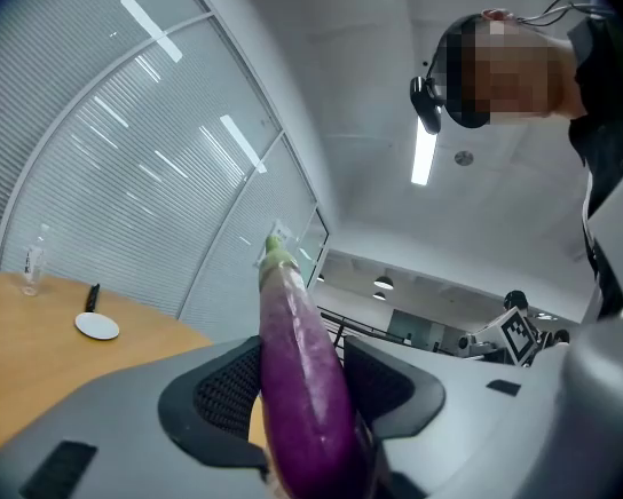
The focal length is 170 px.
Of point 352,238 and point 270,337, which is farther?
point 352,238

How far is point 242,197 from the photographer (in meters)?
1.207

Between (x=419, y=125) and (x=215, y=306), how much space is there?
91.57 inches

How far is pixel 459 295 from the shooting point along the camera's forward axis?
458.0cm

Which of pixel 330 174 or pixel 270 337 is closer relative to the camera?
pixel 270 337

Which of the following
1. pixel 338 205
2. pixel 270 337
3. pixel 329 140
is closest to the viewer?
pixel 270 337

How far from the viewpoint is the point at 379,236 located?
2904 millimetres

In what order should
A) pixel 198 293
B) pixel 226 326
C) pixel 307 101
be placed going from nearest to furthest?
pixel 198 293, pixel 226 326, pixel 307 101

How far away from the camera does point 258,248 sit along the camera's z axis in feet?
4.917

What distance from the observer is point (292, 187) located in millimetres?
1747

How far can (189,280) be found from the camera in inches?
38.37

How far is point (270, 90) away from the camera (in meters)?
1.121

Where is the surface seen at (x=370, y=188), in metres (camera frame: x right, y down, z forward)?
(1.050, -1.085, 2.913)

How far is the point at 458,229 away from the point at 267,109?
3.477 m

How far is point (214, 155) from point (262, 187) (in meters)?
0.499

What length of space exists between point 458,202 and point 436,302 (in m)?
4.524

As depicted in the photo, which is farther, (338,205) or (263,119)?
(338,205)

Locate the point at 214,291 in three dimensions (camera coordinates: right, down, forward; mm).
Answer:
(-721, 314, 1164)

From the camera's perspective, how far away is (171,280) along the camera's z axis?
2.815 feet

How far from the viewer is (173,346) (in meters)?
0.493

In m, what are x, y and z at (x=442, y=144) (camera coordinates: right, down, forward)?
(1.625, -1.283, 1.672)

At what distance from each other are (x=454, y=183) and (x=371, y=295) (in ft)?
16.234

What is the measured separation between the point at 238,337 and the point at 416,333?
263.84 inches
